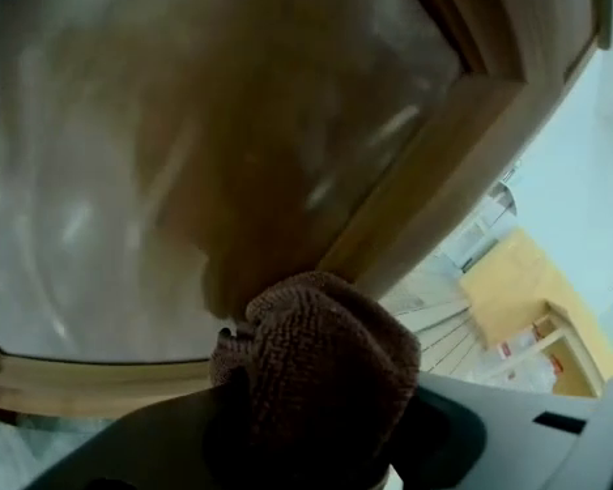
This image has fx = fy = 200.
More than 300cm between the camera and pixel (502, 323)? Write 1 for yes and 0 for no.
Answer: 0
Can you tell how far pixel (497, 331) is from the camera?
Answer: About 113.6cm
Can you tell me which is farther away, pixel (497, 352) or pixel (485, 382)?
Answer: Pixel (497, 352)
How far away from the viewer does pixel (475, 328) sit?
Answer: About 118.8cm
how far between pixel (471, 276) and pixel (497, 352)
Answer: About 76.7cm
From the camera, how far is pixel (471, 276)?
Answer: About 150.2cm
